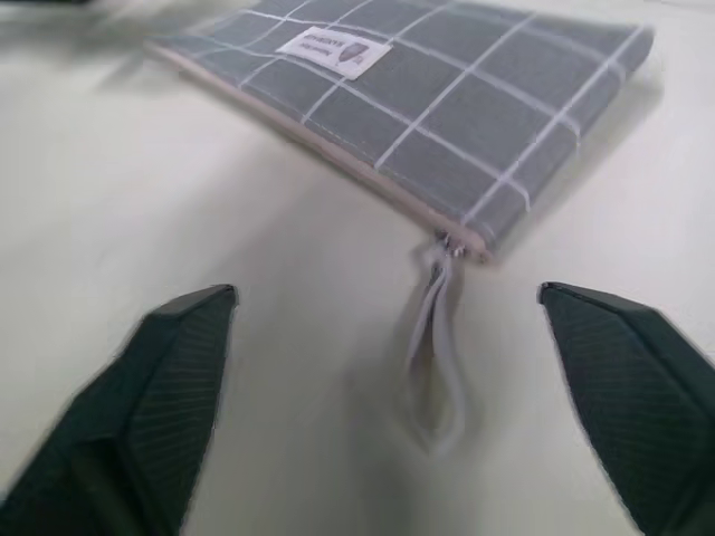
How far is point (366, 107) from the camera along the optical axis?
0.18 meters

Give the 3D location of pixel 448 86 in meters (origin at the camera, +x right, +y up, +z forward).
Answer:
(0.040, 0.075, 0.182)

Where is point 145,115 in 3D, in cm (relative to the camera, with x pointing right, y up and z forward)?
(-11.0, 8.1, 23.4)

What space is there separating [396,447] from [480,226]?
0.07 metres

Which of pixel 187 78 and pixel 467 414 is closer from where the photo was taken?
pixel 467 414

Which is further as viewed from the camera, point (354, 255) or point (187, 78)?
point (187, 78)

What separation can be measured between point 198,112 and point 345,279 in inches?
5.43

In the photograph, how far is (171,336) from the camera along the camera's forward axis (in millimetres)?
70

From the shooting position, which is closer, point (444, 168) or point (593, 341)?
point (593, 341)

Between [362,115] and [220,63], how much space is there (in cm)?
9.5

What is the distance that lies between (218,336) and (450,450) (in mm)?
71

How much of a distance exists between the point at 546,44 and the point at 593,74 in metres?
0.03

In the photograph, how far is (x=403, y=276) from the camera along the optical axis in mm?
156

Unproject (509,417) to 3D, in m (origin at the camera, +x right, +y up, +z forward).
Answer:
(0.043, -0.041, 0.120)

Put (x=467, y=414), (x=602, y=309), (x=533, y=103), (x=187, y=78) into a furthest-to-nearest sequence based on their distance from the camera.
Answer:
1. (x=187, y=78)
2. (x=533, y=103)
3. (x=467, y=414)
4. (x=602, y=309)

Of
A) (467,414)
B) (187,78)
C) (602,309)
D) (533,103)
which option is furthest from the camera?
(187,78)

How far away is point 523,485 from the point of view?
10.9cm

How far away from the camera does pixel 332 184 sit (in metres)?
0.19

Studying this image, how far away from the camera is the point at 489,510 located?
4.26 inches

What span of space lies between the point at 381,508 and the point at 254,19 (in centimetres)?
26.1

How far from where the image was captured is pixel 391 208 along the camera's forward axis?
178mm

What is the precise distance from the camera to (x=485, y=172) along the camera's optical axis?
6.03 inches

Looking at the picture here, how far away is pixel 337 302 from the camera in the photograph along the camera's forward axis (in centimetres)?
15.2
